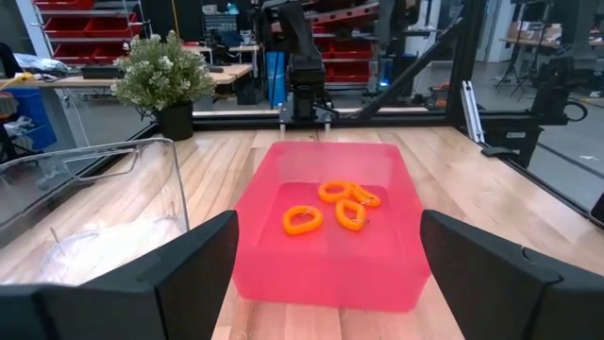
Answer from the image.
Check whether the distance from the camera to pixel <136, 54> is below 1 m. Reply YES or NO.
YES.
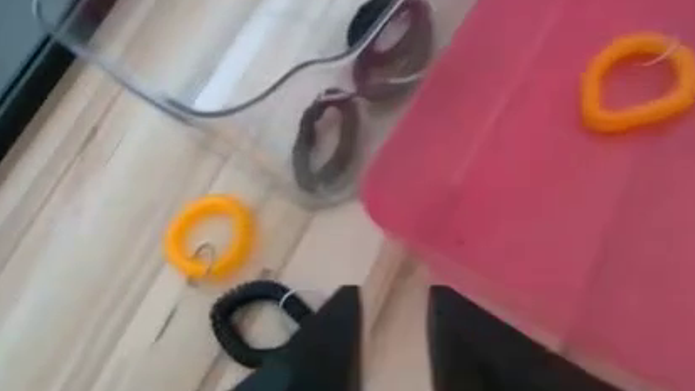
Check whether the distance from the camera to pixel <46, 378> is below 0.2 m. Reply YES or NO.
NO.
